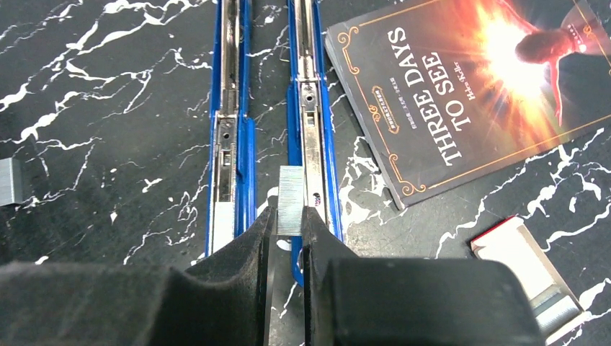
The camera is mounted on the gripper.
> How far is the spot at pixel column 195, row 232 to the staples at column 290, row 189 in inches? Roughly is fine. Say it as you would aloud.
Four inches
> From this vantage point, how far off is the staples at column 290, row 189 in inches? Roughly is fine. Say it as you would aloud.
Six inches
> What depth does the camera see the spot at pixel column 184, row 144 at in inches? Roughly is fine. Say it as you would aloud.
Nine inches
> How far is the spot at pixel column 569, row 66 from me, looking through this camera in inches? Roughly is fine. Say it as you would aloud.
Nine inches
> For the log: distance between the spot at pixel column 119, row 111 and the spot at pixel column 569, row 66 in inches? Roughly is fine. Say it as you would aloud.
Fourteen inches
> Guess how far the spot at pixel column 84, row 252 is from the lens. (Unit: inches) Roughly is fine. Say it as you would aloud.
Nine inches
